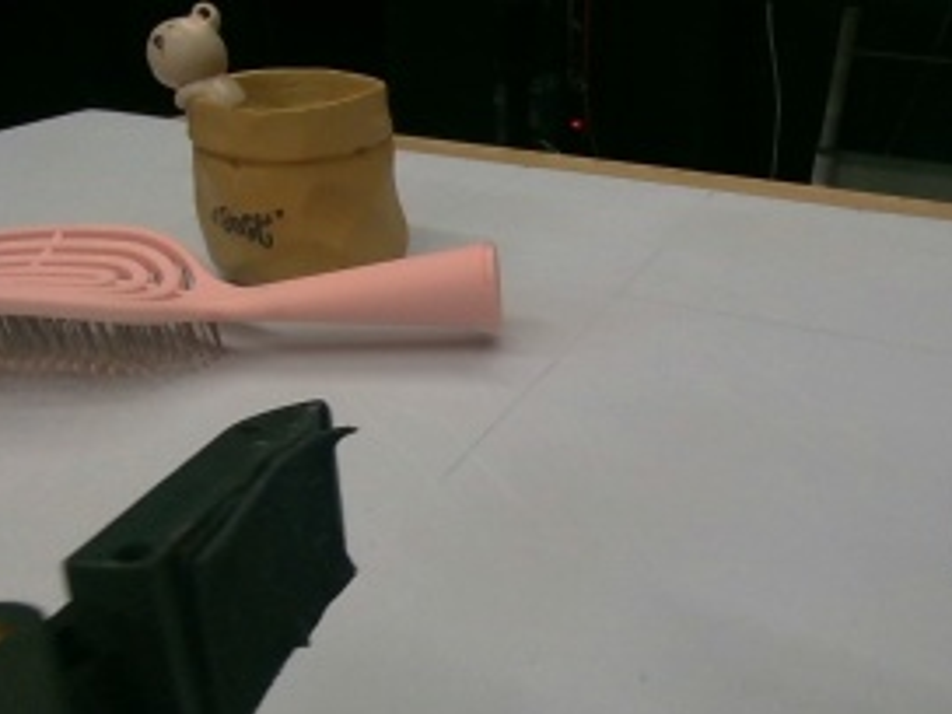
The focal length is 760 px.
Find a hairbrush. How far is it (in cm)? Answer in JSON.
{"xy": [89, 299], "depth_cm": 24.7}
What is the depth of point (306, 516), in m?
0.08
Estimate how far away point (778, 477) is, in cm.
21.6
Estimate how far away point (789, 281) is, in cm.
32.6
